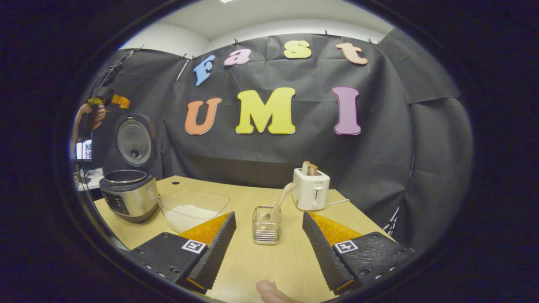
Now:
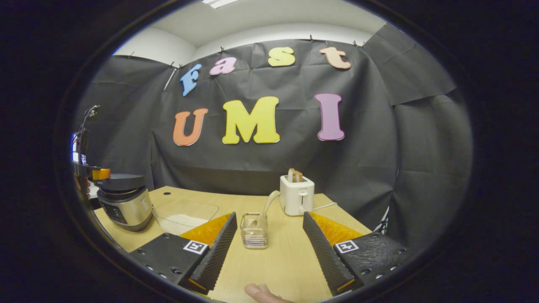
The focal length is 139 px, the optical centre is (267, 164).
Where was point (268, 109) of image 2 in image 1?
[284, 99]
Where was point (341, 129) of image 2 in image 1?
[358, 124]
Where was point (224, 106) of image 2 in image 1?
[238, 95]
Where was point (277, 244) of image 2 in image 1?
[289, 240]
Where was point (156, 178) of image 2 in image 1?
[165, 167]
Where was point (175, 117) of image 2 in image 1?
[187, 106]
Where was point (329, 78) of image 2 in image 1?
[347, 72]
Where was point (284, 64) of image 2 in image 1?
[301, 57]
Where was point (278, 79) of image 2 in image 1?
[294, 71]
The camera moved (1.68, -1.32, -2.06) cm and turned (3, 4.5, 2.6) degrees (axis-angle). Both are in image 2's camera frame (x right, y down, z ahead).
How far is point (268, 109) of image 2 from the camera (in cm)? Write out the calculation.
Match in image 1: (284, 99)
Lens distortion: too large to triangulate
Depth by eye ≈ 72.8 cm
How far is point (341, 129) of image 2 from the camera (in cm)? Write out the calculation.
Match in image 1: (358, 124)
Lens distortion: too large to triangulate
Depth by eye ≈ 66.3 cm
